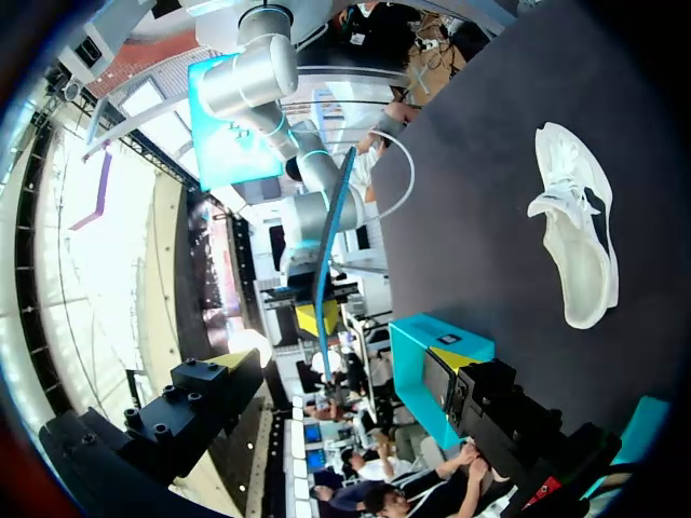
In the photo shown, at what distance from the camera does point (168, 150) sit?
2.700m

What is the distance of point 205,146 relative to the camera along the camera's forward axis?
1.244 meters

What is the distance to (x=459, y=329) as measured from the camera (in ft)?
1.849

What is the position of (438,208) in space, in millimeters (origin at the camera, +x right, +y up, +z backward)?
(272, 158, -600)

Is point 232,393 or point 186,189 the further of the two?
point 186,189

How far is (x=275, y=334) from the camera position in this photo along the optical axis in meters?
6.531

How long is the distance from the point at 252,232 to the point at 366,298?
5.343 m

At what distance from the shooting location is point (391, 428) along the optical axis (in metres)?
2.199

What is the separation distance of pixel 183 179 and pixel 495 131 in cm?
681.0

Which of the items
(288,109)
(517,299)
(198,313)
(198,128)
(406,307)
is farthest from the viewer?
(198,313)

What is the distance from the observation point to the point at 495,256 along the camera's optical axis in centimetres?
42.0

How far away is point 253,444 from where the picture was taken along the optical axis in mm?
5416

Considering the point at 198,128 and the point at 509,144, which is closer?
the point at 509,144

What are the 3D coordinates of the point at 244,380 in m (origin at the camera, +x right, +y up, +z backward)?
(-0.043, -0.051, -0.084)

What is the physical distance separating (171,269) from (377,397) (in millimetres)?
5108

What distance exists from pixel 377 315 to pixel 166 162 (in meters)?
5.804

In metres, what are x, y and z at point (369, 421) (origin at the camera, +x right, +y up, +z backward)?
(0.348, -2.081, -2.497)

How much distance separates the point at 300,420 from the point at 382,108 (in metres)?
8.084

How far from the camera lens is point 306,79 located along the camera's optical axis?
1.431 m

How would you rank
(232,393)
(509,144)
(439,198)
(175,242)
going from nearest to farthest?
(232,393) → (509,144) → (439,198) → (175,242)

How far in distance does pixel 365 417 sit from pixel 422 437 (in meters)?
1.034

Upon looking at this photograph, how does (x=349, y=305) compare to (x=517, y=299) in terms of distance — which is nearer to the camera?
(x=517, y=299)

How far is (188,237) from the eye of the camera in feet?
17.412
